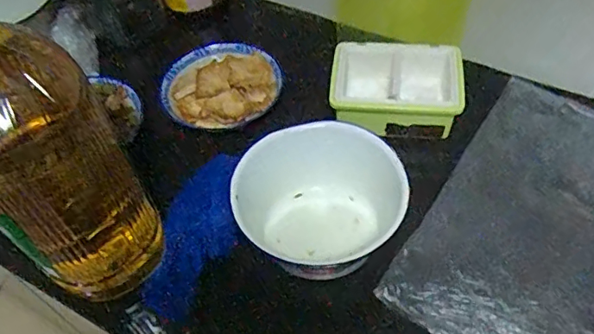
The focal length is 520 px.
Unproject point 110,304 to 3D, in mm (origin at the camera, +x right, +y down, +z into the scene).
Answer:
(-213, 157, 583)

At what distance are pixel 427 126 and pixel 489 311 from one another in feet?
0.829

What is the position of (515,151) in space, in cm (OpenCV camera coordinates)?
(28.2, -2.0, 67.4)

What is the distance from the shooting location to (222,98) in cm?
73.9

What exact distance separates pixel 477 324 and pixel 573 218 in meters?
0.188

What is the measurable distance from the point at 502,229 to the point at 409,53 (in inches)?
10.50

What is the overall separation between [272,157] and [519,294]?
1.031ft

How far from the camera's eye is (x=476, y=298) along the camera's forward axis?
55.8cm

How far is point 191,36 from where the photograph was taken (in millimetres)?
1021

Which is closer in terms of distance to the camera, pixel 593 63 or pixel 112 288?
pixel 112 288

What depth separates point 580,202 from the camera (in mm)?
628

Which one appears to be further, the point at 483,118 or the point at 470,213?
the point at 483,118

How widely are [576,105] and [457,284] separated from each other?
1.108 ft

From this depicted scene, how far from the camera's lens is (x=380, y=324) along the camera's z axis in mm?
555

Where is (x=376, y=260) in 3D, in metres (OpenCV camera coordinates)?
(0.090, 0.105, 0.579)

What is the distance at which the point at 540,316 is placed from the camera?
54.2 centimetres

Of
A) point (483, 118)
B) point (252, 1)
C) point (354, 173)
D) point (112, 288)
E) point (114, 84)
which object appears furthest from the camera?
point (252, 1)

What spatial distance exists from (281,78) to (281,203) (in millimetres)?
218

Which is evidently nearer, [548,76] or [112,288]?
[112,288]

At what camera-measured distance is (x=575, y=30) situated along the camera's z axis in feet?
2.266

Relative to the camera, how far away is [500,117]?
0.706m

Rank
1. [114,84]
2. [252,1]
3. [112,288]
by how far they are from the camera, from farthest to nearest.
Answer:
1. [252,1]
2. [114,84]
3. [112,288]

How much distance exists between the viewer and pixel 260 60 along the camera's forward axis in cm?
77.7
